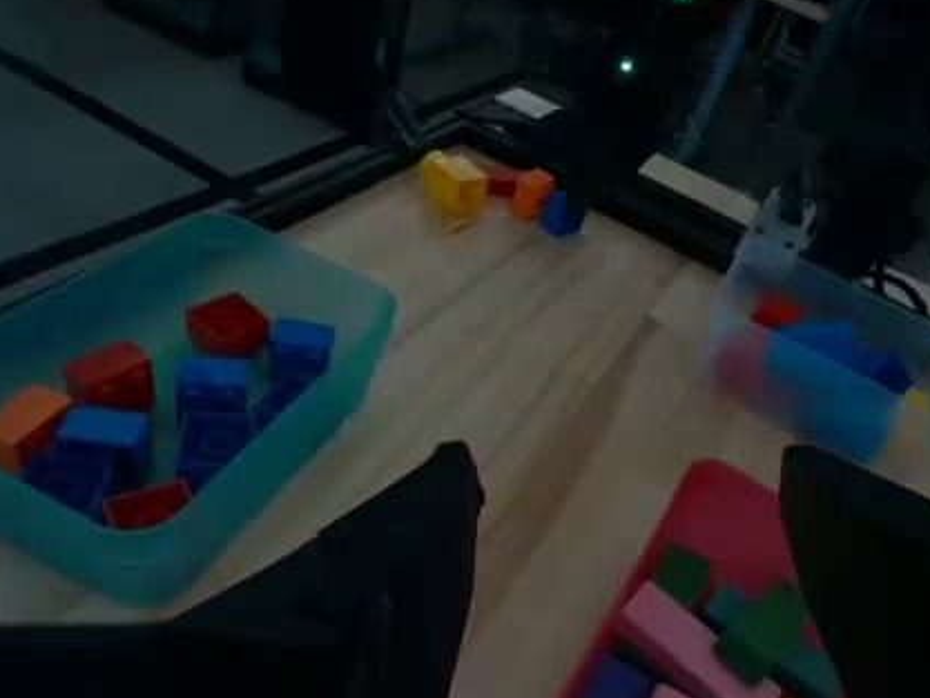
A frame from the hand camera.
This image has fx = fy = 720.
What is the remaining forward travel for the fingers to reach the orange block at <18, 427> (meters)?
0.176 meters
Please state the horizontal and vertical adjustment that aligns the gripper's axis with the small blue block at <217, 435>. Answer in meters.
0.177 meters to the left, 0.094 meters down
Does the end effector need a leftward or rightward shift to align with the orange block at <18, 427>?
Left
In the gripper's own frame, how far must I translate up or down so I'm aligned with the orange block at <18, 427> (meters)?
0.075 meters down
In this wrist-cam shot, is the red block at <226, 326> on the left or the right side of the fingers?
Left
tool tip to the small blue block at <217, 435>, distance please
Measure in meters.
0.288 meters
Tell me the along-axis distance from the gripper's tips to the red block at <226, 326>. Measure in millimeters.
275 millimeters
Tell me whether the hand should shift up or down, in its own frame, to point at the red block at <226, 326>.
Down
